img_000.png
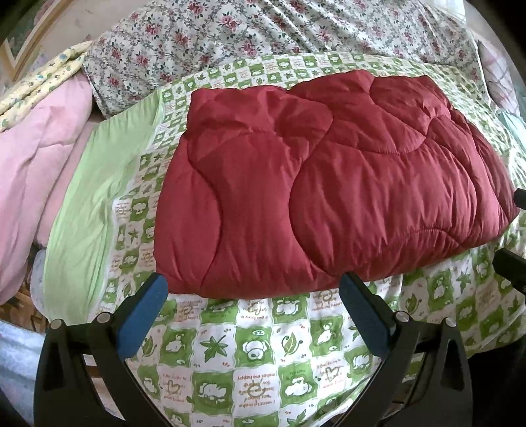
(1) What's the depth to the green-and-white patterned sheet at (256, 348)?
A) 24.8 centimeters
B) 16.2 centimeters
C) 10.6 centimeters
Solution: B
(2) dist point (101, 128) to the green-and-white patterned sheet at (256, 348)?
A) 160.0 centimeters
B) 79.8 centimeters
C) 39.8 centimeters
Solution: B
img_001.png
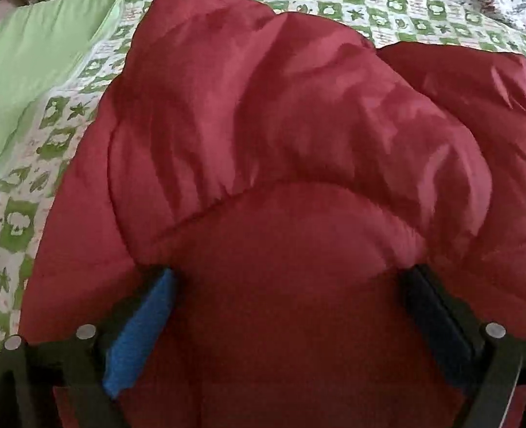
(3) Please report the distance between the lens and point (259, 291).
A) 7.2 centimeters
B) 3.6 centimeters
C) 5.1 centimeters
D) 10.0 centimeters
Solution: D
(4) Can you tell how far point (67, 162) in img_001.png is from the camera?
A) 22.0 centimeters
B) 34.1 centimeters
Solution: A
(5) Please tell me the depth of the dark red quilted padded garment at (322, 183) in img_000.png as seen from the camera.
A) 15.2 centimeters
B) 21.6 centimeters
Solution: A
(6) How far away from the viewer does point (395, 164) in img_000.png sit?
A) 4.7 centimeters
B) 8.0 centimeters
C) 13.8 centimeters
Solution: C
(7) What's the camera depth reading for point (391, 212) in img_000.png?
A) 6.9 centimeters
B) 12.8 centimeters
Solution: B
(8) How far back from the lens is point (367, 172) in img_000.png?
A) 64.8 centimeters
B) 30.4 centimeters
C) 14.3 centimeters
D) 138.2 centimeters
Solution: C
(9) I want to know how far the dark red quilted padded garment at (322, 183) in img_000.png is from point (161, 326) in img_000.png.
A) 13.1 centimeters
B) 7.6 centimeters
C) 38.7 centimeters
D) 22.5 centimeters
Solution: D
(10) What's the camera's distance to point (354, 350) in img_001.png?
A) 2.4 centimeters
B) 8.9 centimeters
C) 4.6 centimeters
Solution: B
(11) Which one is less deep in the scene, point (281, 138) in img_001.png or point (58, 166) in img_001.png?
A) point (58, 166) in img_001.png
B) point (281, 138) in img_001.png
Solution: B
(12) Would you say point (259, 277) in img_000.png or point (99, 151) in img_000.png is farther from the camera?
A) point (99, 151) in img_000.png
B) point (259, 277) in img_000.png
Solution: A
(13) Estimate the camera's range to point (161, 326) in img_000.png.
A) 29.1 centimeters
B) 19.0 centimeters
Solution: B
